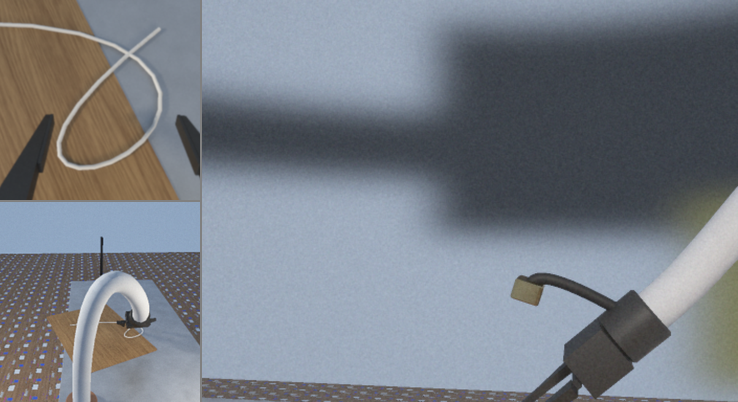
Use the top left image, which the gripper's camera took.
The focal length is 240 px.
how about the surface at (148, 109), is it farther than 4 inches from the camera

Yes.

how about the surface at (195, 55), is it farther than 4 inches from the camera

Yes.

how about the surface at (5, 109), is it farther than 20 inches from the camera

No.

